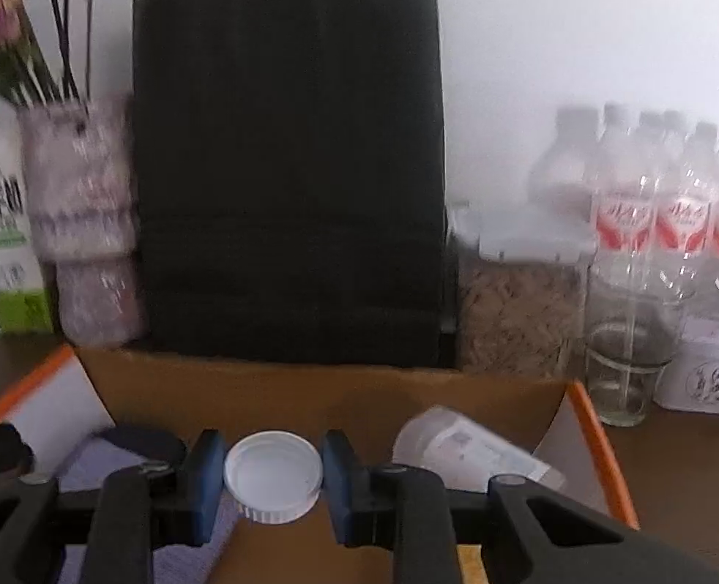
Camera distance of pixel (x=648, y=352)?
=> 38.0 cm
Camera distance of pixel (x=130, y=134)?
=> 44.4 cm
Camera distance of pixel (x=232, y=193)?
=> 41.9 cm
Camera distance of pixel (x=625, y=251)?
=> 42.0 cm
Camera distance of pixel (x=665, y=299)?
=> 41.7 cm
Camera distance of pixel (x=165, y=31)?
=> 38.5 cm
